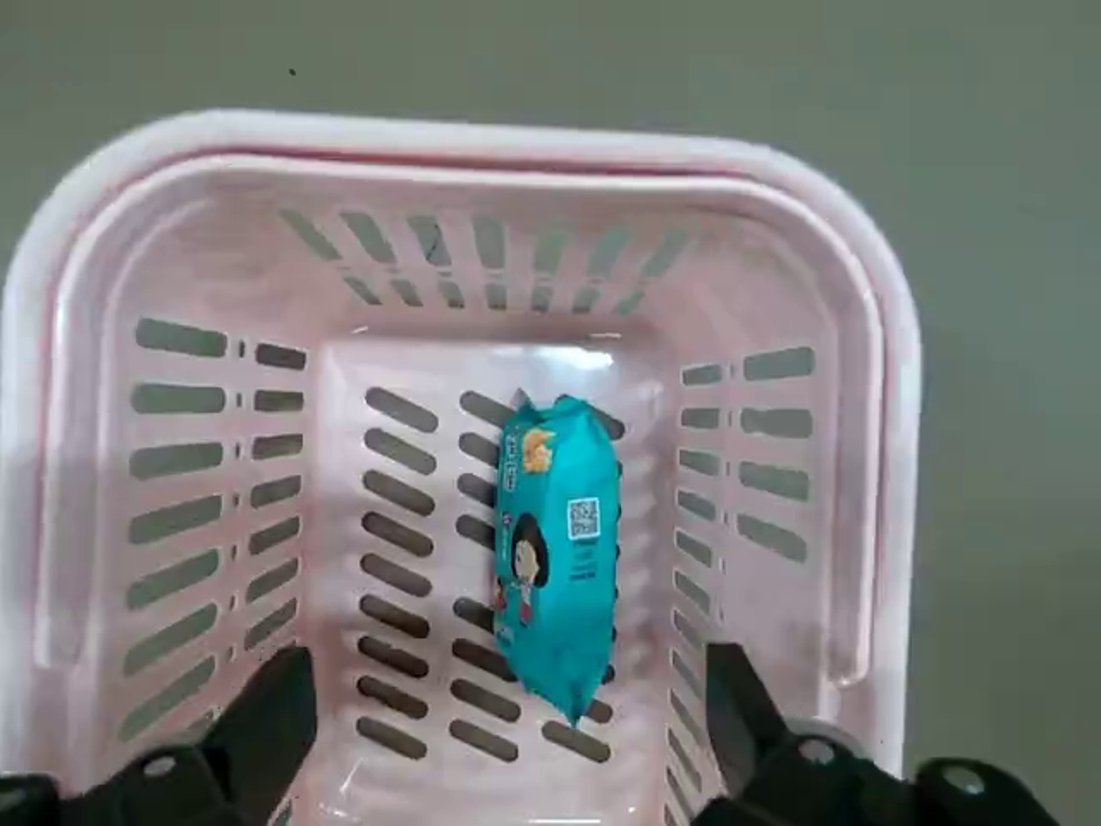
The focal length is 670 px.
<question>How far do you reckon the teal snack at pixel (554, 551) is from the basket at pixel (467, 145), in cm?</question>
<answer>About 15.1 cm.</answer>
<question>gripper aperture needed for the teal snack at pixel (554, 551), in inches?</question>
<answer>About 1.9 in.</answer>
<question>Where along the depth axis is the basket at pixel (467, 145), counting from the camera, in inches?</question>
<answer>About 5.6 in.</answer>
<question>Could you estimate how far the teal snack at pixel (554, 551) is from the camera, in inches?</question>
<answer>About 9.7 in.</answer>
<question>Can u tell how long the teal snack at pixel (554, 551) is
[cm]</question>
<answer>About 11.3 cm.</answer>
